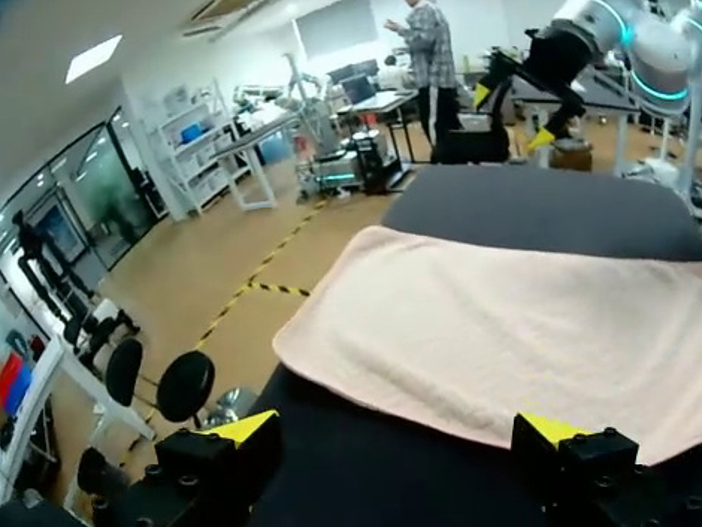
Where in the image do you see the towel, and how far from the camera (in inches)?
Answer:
(529,338), 12.8 inches
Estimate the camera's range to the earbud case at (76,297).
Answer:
There isn't an earbud case in this view.
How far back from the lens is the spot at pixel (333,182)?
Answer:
98.0 inches, roughly.
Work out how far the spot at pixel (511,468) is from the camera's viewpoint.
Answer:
It's roughly 8.7 inches from the lens.
